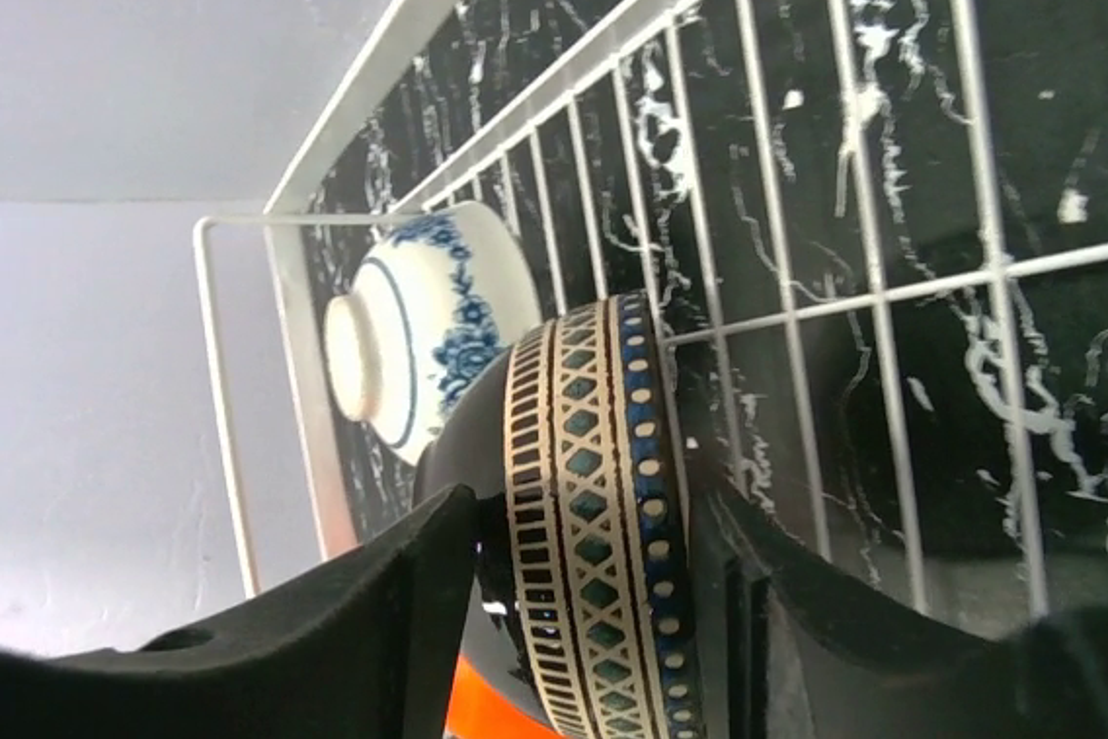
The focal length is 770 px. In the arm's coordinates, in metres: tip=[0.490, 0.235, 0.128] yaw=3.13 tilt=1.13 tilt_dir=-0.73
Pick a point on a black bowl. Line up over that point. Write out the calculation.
Black bowl: pixel (578, 628)
Going straight down, the gripper lands at: (583, 497)
Gap right in the picture ≈ 0.011 m
Gap up in the picture ≈ -0.021 m
Picture right, in the arm's axes = (cos(yaw), sin(yaw)) = (cos(3.13), sin(3.13)) = (-1.000, 0.012)
Picture up, in the arm's axes = (-sin(yaw), cos(yaw)) = (-0.012, -1.000)
Move = gap right × picture right + gap up × picture up = 0.011 × (-1.000, 0.012) + (-0.021) × (-0.012, -1.000) = (-0.011, 0.021) m
Goal = tip + move = (0.490, 0.235) + (-0.011, 0.021) = (0.479, 0.256) m
Length of the move = √((-0.011)² + 0.021²) = 0.024 m
Lined up to begin with (within 0.02 m)? 0.024 ≥ 0.02, so no
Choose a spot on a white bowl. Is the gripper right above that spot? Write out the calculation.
White bowl: pixel (443, 295)
Going straight down, the gripper lands at: (583, 497)
Gap right in the picture ≈ -0.140 m
Gap up in the picture ≈ 0.026 m
Picture right, in the arm's axes = (cos(yaw), sin(yaw)) = (cos(3.13), sin(3.13)) = (-1.000, 0.012)
Picture up, in the arm's axes = (-sin(yaw), cos(yaw)) = (-0.012, -1.000)
Move = gap right × picture right + gap up × picture up = -0.140 × (-1.000, 0.012) + 0.026 × (-0.012, -1.000) = (0.140, -0.028) m
Goal = tip + move = (0.490, 0.235) + (0.140, -0.028) = (0.630, 0.207) m
Length of the move = √(0.140² + (-0.028)²) = 0.143 m
Lined up (within 0.02 m)? 0.143 ≥ 0.02, so no
